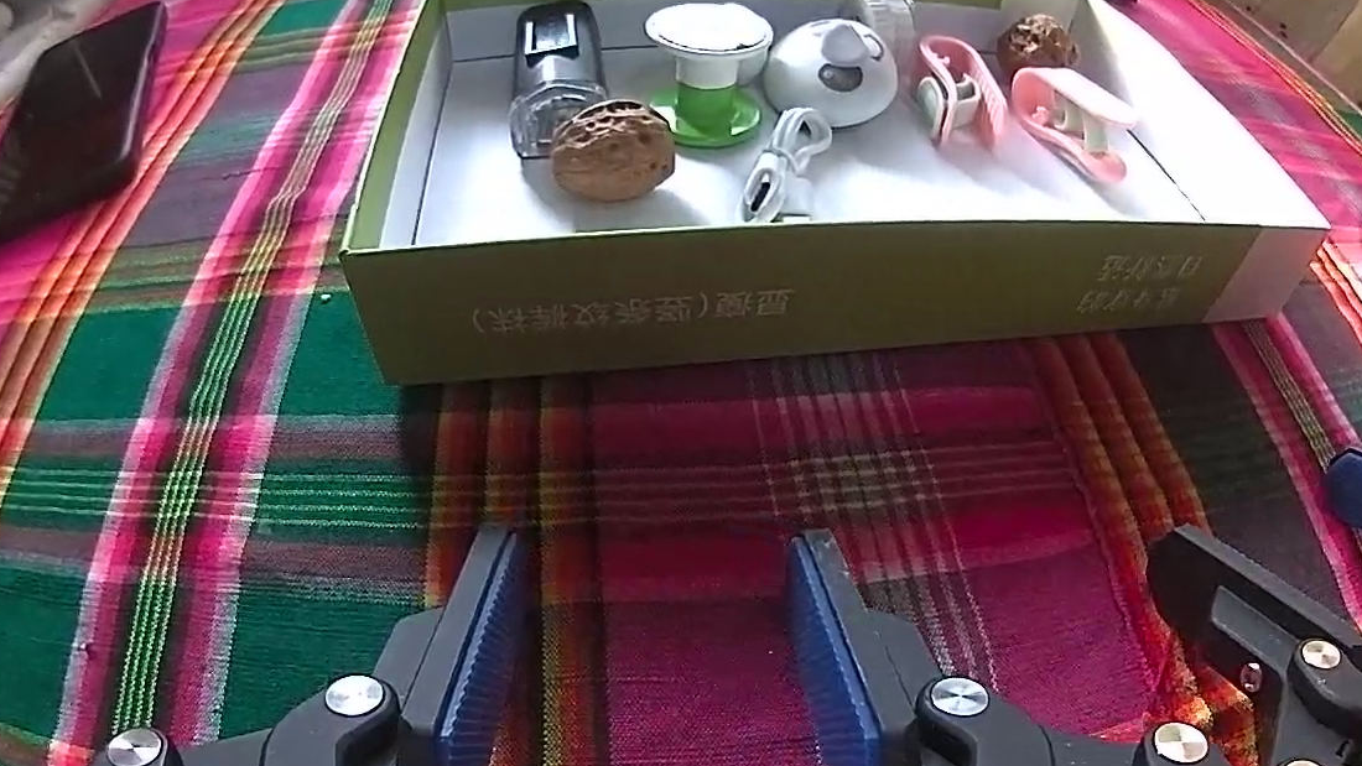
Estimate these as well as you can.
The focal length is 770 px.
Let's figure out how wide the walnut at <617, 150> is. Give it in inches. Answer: ~1.1 in
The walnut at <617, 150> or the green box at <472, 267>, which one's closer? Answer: the green box
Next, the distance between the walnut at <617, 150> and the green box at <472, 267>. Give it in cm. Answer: ~5.6 cm
